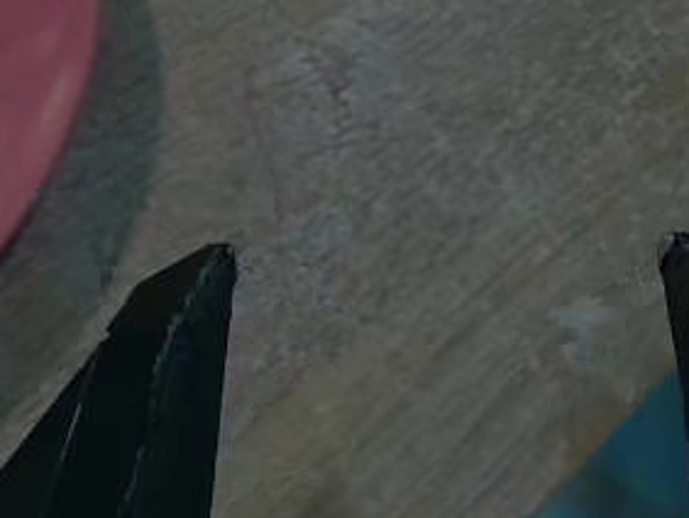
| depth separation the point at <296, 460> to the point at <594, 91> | 0.054 m. |
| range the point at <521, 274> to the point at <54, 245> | 0.096 m. |
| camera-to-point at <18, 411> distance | 0.183 m. |
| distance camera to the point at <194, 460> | 0.095 m. |
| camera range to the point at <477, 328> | 0.205 m. |
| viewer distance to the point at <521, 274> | 0.213 m. |
